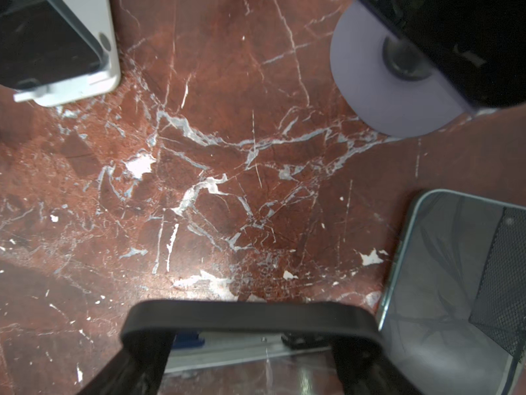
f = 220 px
The white phone stand @ (87, 85), left or right of the fingertips, and how much? Tell me briefly.
0.104 meters left, roughly.
From the gripper's perspective, how far above or below its aim is the white phone stand @ (87, 85)? Tell me briefly.
Around 0.085 meters up, I think.
How far is it from the fingertips to the grey stand @ (402, 97)? Tell me briefly.
0.137 meters in a straight line.
Forward gap along the gripper's axis between gripper tips and the white phone stand @ (87, 85)? Answer in a sentence.
The white phone stand @ (87, 85) is 0.093 meters ahead.
